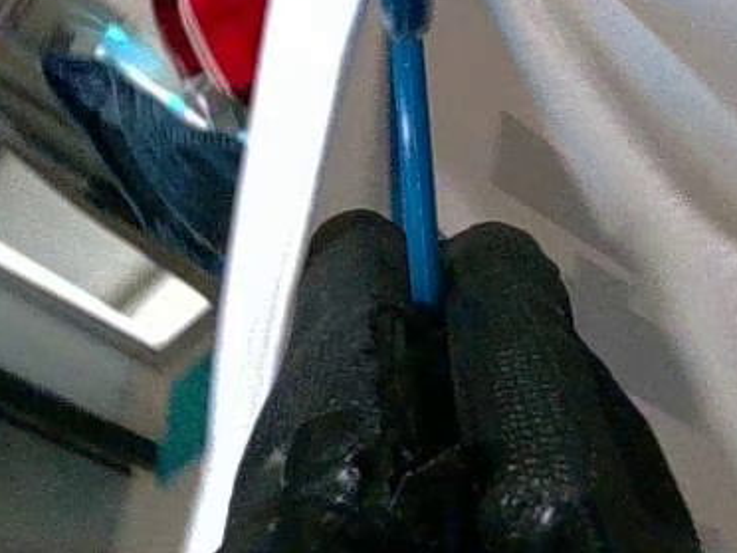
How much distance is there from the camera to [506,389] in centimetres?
6.6

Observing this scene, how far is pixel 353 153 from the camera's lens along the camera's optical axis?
109 mm

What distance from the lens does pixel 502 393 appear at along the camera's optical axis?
66 mm

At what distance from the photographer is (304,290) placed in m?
0.085

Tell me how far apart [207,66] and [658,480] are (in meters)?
0.722

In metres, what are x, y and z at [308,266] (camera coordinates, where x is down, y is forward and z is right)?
(-0.001, 0.093, -0.007)

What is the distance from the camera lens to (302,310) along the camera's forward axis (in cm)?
8.1

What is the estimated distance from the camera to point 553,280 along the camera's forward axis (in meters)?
0.082

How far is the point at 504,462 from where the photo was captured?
61 millimetres

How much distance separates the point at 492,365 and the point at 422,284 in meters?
0.014

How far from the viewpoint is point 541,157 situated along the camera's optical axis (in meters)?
0.142

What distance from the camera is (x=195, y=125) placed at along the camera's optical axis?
769 millimetres

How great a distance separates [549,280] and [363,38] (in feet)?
0.164

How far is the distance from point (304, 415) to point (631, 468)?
26 millimetres

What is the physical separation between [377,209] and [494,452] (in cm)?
5.2

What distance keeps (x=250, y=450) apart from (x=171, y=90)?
0.755 m

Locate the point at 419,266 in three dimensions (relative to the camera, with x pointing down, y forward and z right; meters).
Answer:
(-0.001, 0.080, 0.005)

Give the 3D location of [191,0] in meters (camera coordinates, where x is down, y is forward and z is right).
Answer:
(-0.251, 0.705, -0.161)
